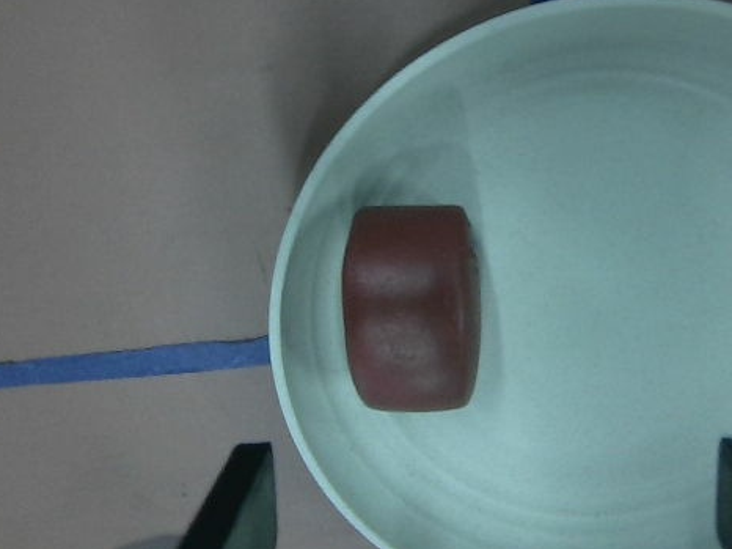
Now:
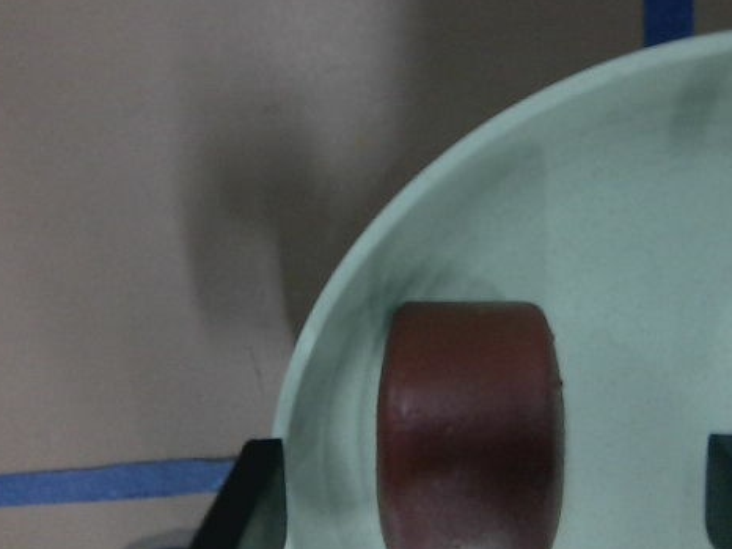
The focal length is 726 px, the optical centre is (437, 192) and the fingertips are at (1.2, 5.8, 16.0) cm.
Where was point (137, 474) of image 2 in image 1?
[174, 354]
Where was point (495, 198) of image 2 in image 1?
[427, 129]
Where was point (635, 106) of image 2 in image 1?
[524, 54]
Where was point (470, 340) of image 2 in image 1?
[406, 228]
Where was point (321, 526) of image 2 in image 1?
[311, 382]
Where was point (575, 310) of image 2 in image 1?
[495, 215]
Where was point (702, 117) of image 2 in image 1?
[576, 64]
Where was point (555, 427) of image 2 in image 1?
[468, 287]
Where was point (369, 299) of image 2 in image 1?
[337, 206]
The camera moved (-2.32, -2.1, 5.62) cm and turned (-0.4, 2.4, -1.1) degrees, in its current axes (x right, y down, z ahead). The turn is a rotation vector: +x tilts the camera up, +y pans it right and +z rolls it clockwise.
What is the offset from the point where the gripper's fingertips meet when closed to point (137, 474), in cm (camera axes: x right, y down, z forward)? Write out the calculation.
In image 1: (174, 354)
Lens distortion: small
Corrected for the turn = (174, 354) rotated by (0.4, -2.4, 1.1) degrees = (136, 346)
Disparity in y = 346 − 474 = -128 px
Pixels from centre = 346 − 192 = 154 px
Depth = (focal length × move down − pixels from centre × move ahead) / disparity = (726 × (-2.1) − 154 × 5.62) / (-128) = (-1524.6 − 865.48) / (-128) = -2390.08 / (-128) = 18.7 cm
Right of the camera = (x − centre x) × depth / focal length = (137 − 437) × 18.7 / 726 = -7.7 cm
Down from the camera = (y − centre y) × depth / focal length = (474 − 192) × 18.7 / 726 = 7.3 cm
From the fingertips = (right, down, depth) − fingertips = (-7.7, 7.3, 18.7) − (1.2, 5.8, 16.0) = (-8.9, 1.5, 2.7) cm
Between the fingers? no
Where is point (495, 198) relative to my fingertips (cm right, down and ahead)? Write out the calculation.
In image 1: (427, 129)
Lens distortion: small
Corrected for the turn = (427, 129) rotated by (0.4, -2.4, 1.1) degrees = (398, 123)
Disparity in x = 398 − 495 = -97 px
Pixels from centre = 398 − 437 = -39 px
Depth = (focal length × move right − pixels from centre × move ahead) / disparity = (726 × (-2.32) − (-39) × 5.62) / (-97) = (-1684.32 − (-219.18)) / (-97) = -1465.14 / (-97) = 15.1 cm
Right of the camera = (x − centre x) × depth / focal length = (495 − 437) × 15.1 / 726 = 1.2 cm
Down from the camera = (y − centre y) × depth / focal length = (198 − 192) × 15.1 / 726 = 0.1 cm
From the fingertips = (right, down, depth) − fingertips = (1.2, 0.1, 15.1) − (1.2, 5.8, 16.0) = (0.0, -5.7, -0.9) cm
Between the fingers? no
